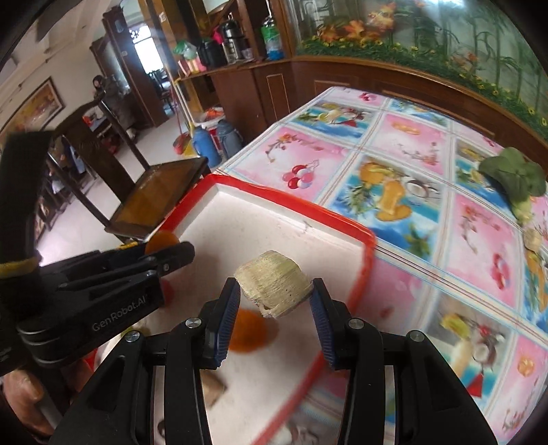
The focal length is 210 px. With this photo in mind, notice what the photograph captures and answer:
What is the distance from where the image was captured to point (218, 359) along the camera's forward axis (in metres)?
0.064

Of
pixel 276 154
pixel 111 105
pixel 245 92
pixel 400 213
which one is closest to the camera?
pixel 400 213

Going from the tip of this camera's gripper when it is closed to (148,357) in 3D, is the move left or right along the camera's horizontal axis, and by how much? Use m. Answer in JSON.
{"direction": "left", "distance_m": 0.048}

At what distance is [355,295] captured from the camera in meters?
0.143

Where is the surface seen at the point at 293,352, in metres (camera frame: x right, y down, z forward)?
(0.017, 0.096, 0.144)

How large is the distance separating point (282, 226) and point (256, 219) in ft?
0.101

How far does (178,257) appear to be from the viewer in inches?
5.57

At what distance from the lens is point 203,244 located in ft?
0.714

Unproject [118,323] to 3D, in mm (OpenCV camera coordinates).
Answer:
(-64, 40, 64)

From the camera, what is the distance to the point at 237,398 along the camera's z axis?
12.6 centimetres

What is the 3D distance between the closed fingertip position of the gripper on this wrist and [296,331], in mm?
55

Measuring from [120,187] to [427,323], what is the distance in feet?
3.454

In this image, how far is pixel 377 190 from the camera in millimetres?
222

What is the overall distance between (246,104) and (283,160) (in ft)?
4.054

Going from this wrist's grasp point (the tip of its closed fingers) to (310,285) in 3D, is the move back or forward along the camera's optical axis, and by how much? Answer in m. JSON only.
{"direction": "back", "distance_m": 0.030}

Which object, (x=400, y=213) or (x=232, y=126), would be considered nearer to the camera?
(x=400, y=213)

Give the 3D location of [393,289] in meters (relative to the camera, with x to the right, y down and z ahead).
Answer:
(0.106, 0.053, 0.157)

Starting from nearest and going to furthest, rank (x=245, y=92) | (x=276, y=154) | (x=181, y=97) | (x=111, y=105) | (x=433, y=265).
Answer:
(x=433, y=265) < (x=276, y=154) < (x=245, y=92) < (x=181, y=97) < (x=111, y=105)

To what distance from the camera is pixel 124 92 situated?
2335 millimetres

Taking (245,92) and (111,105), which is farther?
(111,105)

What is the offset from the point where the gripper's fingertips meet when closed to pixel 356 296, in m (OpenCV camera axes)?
(0.061, 0.014, 0.013)

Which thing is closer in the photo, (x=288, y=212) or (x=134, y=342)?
(x=134, y=342)

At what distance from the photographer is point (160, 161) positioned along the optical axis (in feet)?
6.405

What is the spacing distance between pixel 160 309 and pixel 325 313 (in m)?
0.176

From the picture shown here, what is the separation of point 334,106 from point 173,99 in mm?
1937

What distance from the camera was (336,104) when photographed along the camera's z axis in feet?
1.171

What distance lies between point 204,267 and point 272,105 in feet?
4.304
